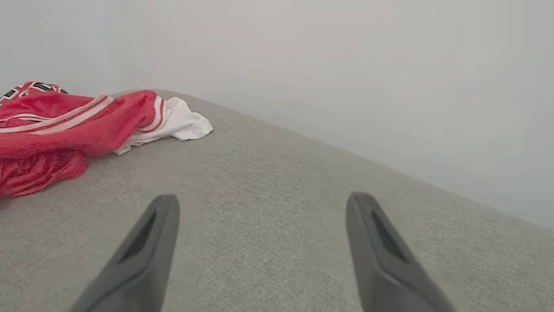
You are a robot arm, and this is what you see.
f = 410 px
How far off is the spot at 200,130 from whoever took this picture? The spot at 200,130 sits about 486 mm away.
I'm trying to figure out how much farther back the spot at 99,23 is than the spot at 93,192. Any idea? 542 mm, approximately.
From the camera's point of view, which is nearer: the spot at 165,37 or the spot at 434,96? The spot at 434,96, it seems.
